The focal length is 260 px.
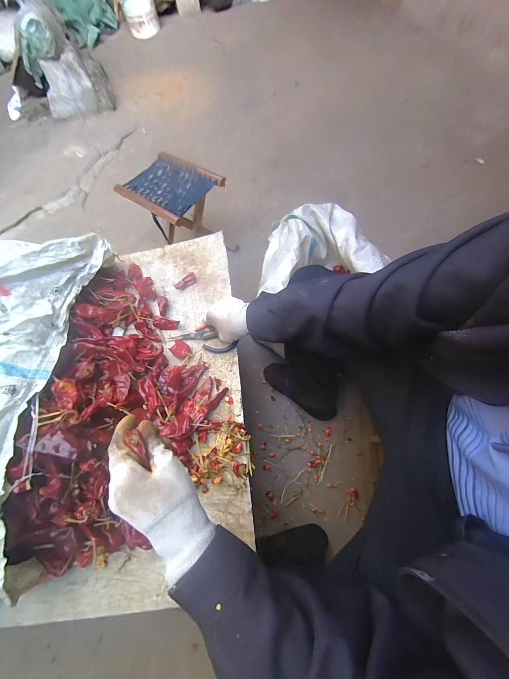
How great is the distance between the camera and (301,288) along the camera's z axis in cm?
41.3

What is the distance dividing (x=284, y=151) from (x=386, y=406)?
1.591 meters

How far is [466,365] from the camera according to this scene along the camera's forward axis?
260mm

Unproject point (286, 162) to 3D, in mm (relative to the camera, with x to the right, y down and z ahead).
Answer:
(168, -942, 1375)

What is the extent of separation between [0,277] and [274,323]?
0.521m

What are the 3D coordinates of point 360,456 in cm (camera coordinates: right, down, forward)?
(30.9, 34.0, 75.3)

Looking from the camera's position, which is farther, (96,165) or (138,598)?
(96,165)

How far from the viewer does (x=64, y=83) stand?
1579 mm

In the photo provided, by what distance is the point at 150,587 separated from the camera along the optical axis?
0.423 m

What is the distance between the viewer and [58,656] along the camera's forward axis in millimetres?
619

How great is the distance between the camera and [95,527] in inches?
16.62

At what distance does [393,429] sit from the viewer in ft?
1.325

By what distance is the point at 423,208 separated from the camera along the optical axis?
45.06 inches

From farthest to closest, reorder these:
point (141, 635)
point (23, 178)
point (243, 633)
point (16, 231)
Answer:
point (23, 178), point (16, 231), point (141, 635), point (243, 633)

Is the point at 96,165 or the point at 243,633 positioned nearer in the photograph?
the point at 243,633

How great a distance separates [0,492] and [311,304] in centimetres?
50.6

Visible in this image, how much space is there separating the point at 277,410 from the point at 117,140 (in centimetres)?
188.7

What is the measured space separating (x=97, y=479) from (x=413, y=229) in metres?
1.393

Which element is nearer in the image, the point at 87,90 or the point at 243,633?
the point at 243,633

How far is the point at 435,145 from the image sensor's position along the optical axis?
1.190 meters

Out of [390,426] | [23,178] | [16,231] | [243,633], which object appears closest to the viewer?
[243,633]

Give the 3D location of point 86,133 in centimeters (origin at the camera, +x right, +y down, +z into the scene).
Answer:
(-105.7, -129.3, 162.7)

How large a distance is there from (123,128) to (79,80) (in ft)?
1.169
